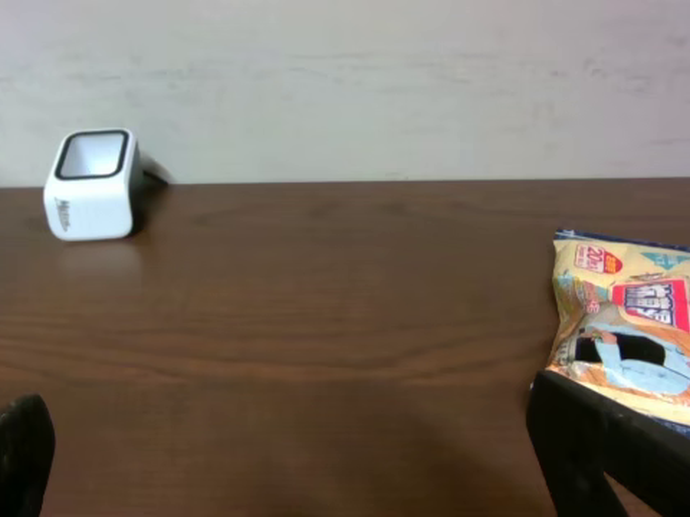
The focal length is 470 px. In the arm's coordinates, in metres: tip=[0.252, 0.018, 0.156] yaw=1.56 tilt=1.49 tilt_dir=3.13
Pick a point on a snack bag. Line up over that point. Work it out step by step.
Snack bag: pixel (641, 351)
Spot straight below the gripper: below the picture
Gap right in the picture ≈ 0.208 m
Gap up in the picture ≈ 0.143 m
Picture right, in the arm's axes = (cos(yaw), sin(yaw)) = (cos(1.56), sin(1.56)) = (0.011, 1.000)
Picture up, in the arm's axes = (-sin(yaw), cos(yaw)) = (-1.000, 0.011)
Move = gap right · picture right + gap up · picture up = 0.208 · (0.011, 1.000) + 0.143 · (-1.000, 0.011) = (-0.141, 0.210) m
New position = tip + move = (0.252, 0.018) + (-0.141, 0.210) = (0.111, 0.228) m
Length of the move = √((-0.141)² + 0.210²) = 0.253 m
Already lined up (within 0.02 m)? 0.253 ≥ 0.02, so no
